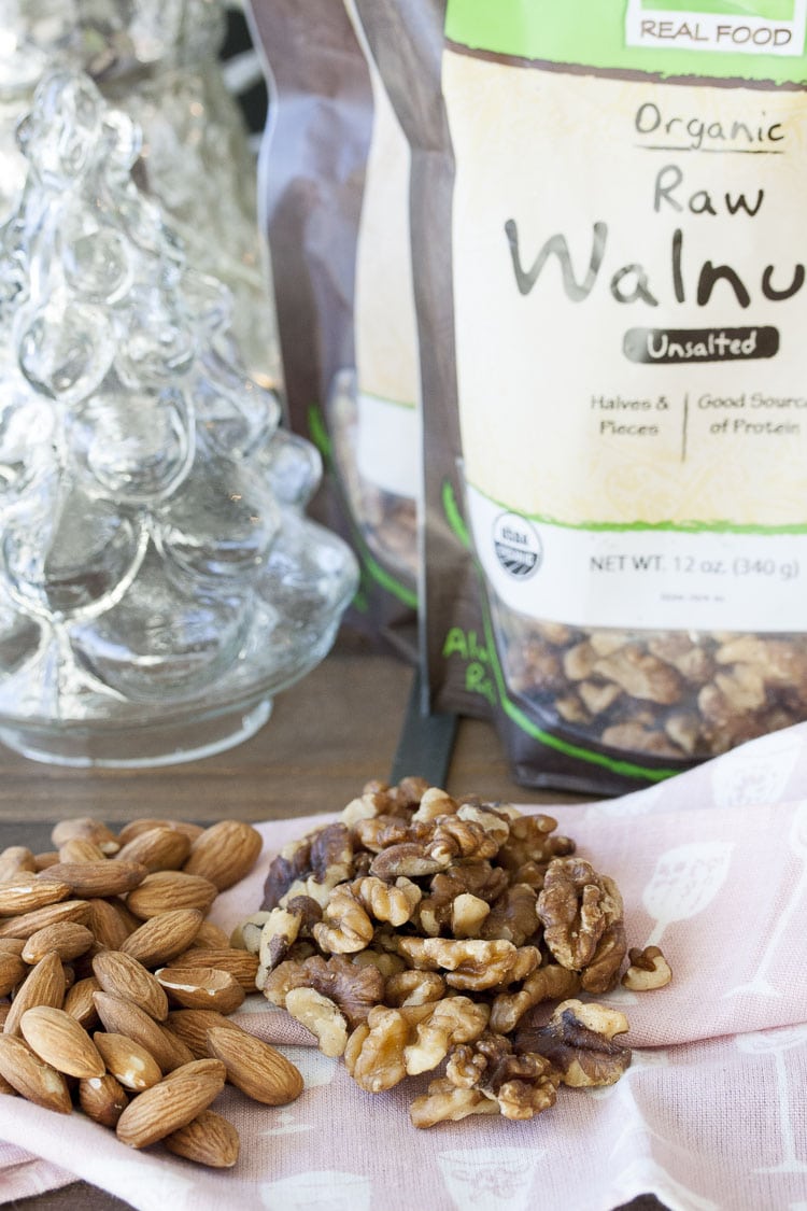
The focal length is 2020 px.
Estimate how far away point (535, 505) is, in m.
0.504
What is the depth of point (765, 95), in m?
0.458
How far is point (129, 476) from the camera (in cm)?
49.7
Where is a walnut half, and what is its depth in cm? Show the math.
Pixel: (579, 1043)
Edges: (515, 1030), (629, 1054)
Size in pixels = sqrt((629 - 515)^2 + (1054 - 1030)^2) = 116 px
Physical size: about 2.4 cm
Depth = focal length * physical size / size in pixels = 2020 * 2.4 / 116 = 41.8 cm
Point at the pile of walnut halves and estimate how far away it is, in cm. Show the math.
Pixel: (448, 952)
Edges: (266, 879), (625, 1025)
Size in pixels = sqrt((625 - 266)^2 + (1025 - 879)^2) = 388 px
Physical size: about 8.3 cm
Depth = focal length * physical size / size in pixels = 2020 * 8.3 / 388 = 43.2 cm
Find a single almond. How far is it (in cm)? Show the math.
Pixel: (165, 1110)
Edges: (117, 1136), (222, 1081)
Size in pixels = sqrt((222 - 117)^2 + (1136 - 1081)^2) = 119 px
Physical size: about 2.3 cm
Depth = focal length * physical size / size in pixels = 2020 * 2.3 / 119 = 39.0 cm
